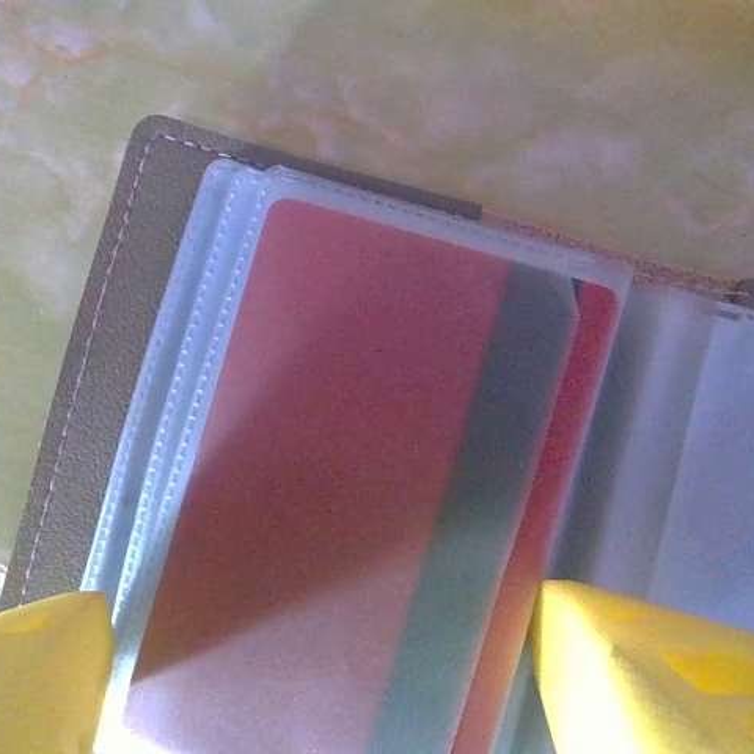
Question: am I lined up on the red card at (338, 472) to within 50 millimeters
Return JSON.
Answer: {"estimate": true}

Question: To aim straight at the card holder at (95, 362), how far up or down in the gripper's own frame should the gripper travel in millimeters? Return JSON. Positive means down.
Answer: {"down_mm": -31}

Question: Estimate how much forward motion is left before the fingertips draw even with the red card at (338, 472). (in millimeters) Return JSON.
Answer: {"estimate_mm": 9}

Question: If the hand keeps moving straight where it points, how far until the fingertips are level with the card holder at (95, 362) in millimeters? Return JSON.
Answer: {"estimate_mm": 27}

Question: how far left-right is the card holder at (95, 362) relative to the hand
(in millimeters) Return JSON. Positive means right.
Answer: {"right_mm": -39}

